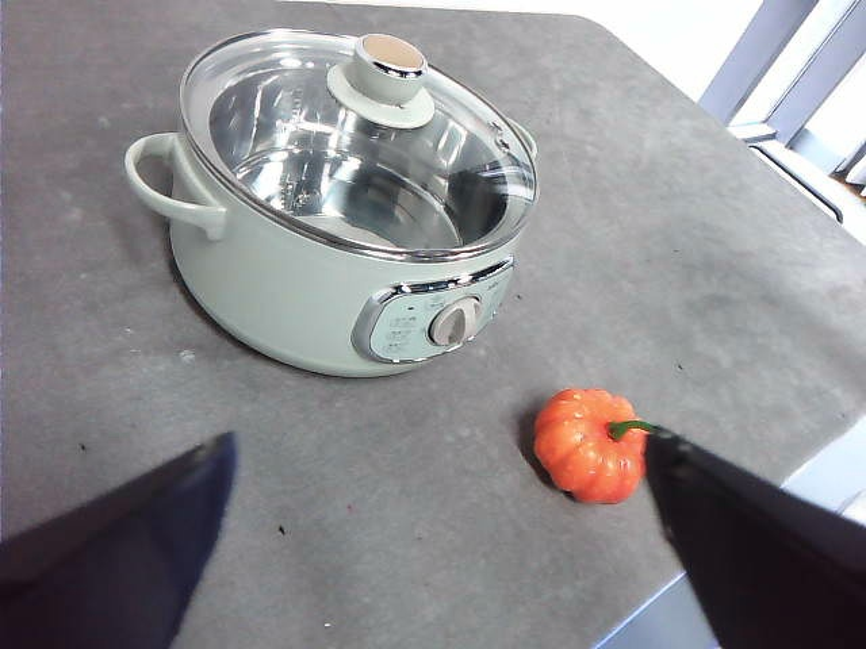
### Suppose the fingertips of the gripper sit at the origin. Along the camera axes, x right, y down, z forward, where is the orange pumpkin, in mm?
[100, 51, 285]

### Determine where the knob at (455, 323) lies with respect to the gripper's fingertips, reporting x, y, z in mm with camera axes x right, y down, z forward.
[8, -28, 266]

